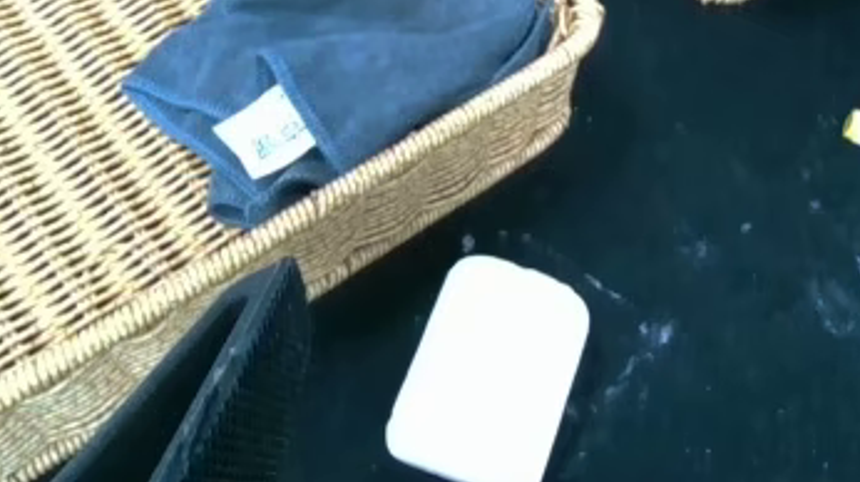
Length of the soap bar at <480, 406>?
Somewhere around 8.4 cm.
how far away is the soap bar at <480, 406> from the camera in this shot
It's 29.5 cm away.
the soap bar at <480, 406> how wide
I'd put it at 5.7 cm.
